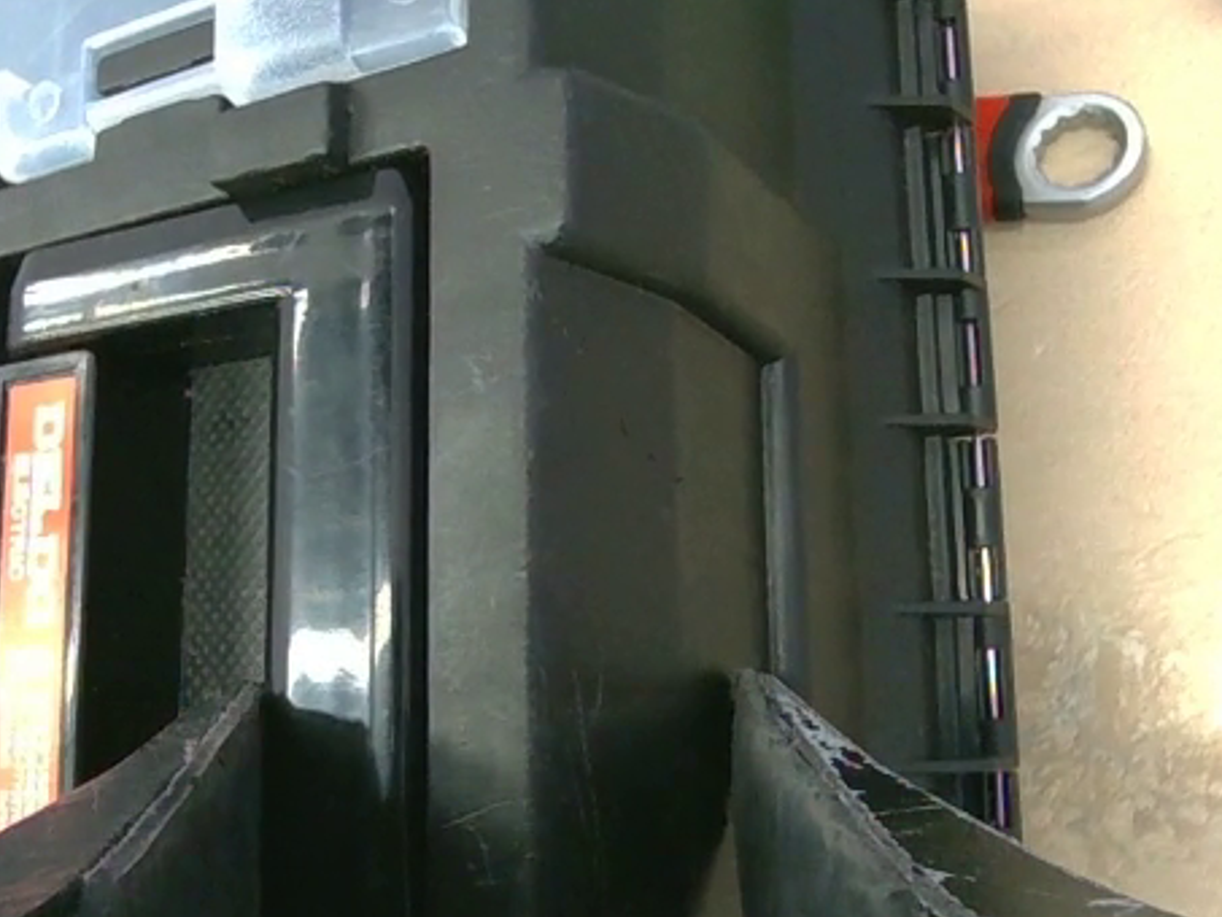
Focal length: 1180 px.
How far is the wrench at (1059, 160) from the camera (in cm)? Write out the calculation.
Physical size ≈ 3.1 cm
Endpoints: (1057, 96), (1062, 220)
Size in pixels = √((1062 − 1057)² + (220 − 96)²) = 124 px
Depth = focal length × physical size ÷ size in pixels = 1180 × 3.1 ÷ 124 = 29.5 cm
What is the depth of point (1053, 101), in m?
0.288
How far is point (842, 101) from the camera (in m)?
0.187
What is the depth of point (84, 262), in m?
0.156
